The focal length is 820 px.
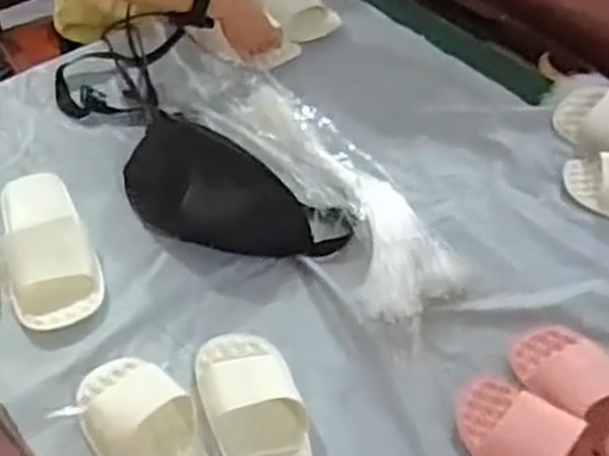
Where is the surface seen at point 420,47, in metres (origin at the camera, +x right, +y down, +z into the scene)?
(0.164, -0.259, 1.176)

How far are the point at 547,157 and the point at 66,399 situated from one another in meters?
0.670

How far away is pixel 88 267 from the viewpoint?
894 millimetres

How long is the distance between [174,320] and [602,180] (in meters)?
0.559

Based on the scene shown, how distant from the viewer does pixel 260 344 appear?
86.3 cm

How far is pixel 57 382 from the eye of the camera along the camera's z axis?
0.803 metres

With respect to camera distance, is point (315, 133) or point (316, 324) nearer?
point (316, 324)

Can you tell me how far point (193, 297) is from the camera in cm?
90.7

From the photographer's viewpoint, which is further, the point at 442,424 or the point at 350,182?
the point at 350,182

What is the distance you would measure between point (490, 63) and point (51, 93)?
63.2cm

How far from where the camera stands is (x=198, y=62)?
1136 mm

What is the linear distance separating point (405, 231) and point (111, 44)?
52.0 centimetres

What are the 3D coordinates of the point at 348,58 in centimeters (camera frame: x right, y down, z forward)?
(6.2, -24.2, 117.1)

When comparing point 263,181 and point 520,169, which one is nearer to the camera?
point 263,181

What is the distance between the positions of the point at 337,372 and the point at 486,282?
219 millimetres

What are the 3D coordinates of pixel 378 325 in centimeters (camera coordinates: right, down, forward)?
(7.7, 10.3, 87.9)

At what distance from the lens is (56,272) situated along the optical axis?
87.5cm

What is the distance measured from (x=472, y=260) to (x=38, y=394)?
50.1 centimetres

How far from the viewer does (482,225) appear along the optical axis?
1043 mm

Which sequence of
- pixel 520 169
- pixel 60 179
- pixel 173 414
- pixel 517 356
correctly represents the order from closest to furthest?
pixel 173 414 → pixel 517 356 → pixel 60 179 → pixel 520 169

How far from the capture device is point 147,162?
98.1cm

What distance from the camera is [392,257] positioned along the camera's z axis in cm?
94.0

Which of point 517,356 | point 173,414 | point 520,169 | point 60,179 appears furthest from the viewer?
point 520,169
